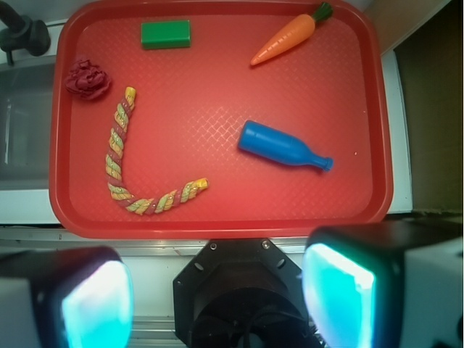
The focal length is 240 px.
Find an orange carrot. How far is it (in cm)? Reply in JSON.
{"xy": [287, 40], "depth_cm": 26.8}
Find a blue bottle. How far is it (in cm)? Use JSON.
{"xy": [283, 146], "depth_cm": 25.1}
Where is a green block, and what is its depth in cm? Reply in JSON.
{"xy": [167, 35], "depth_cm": 27.3}
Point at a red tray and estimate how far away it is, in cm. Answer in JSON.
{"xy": [217, 217], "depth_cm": 27.3}
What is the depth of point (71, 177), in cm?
27.3
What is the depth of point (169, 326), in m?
0.265
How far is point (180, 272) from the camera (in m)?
0.270
